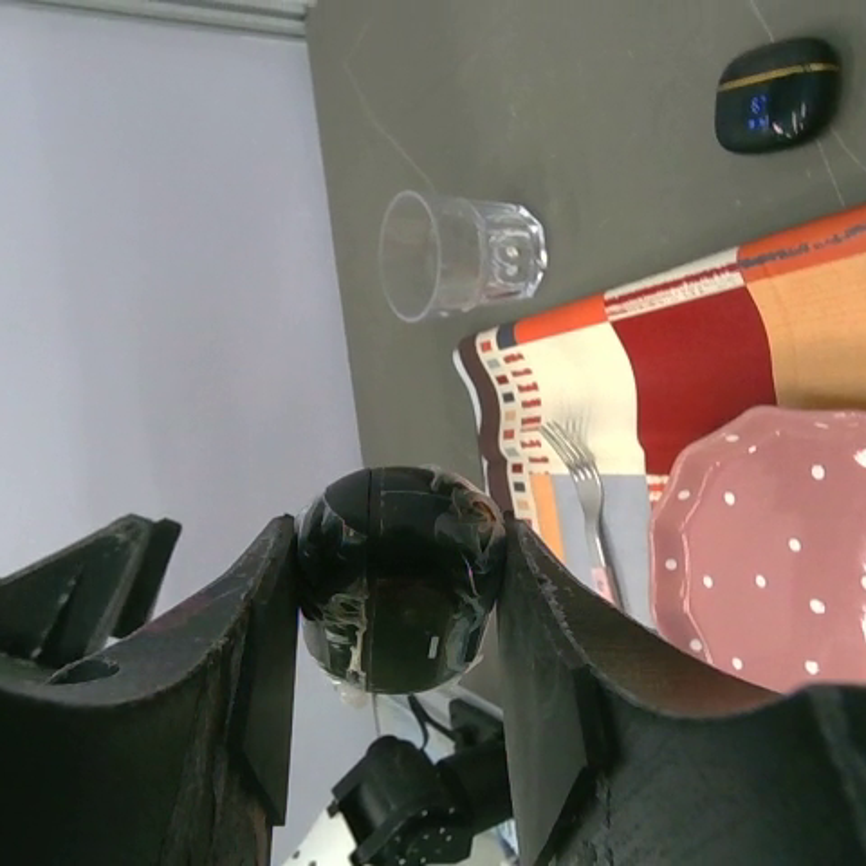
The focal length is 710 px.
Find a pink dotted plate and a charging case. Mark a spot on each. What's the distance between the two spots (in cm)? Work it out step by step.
Pink dotted plate: at (841, 543), depth ≈ 31.1 cm
Charging case: at (778, 94), depth ≈ 29.8 cm
Offset across the image ≈ 19.6 cm
Depth offset = 31.1 - 29.8 = 1.3 cm
Distance = √(offset across the image² + depth offset²) = √(19.6² + 1.3²) = 19.6 cm
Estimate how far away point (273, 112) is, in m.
0.812
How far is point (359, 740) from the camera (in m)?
0.852
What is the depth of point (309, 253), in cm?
82.9
